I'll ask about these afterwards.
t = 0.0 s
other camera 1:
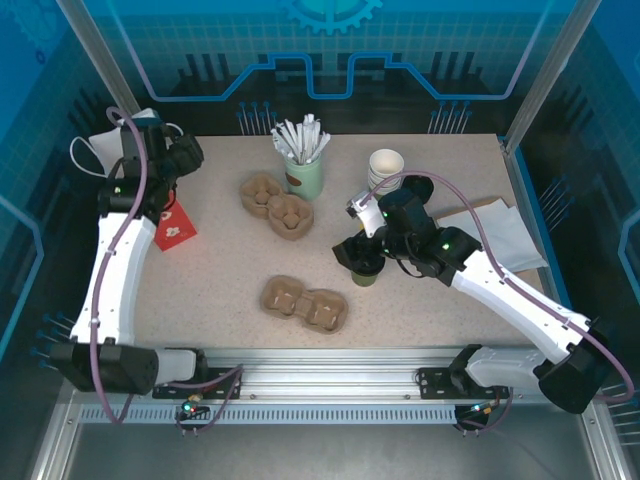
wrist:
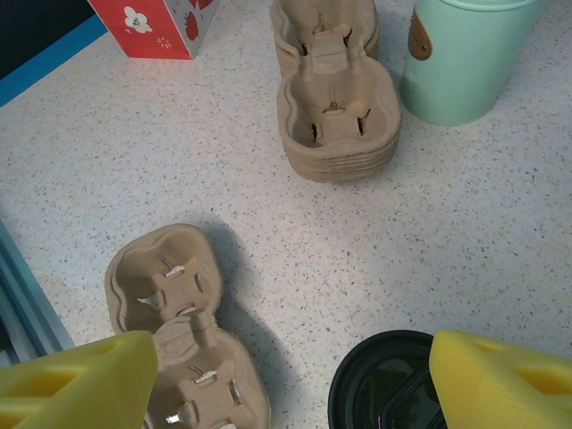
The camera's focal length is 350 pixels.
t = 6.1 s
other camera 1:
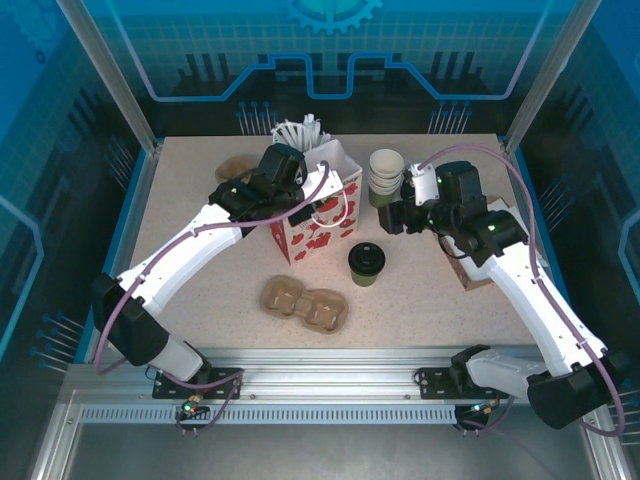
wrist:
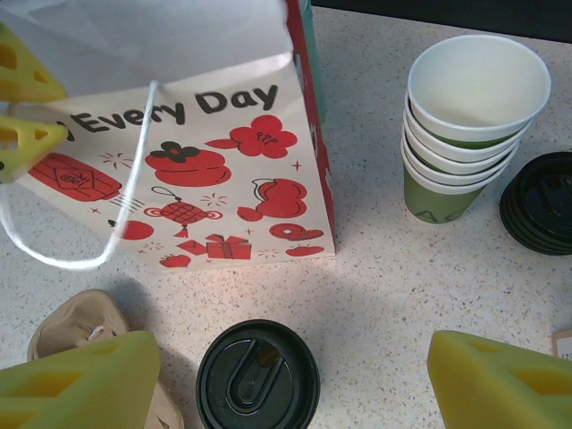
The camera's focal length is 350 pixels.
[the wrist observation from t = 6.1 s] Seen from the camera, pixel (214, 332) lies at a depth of 38 centimetres.
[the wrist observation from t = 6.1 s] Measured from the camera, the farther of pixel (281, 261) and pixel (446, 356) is pixel (281, 261).
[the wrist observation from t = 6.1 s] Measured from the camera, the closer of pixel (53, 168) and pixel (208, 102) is pixel (208, 102).
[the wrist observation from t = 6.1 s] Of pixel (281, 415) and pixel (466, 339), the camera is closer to pixel (466, 339).
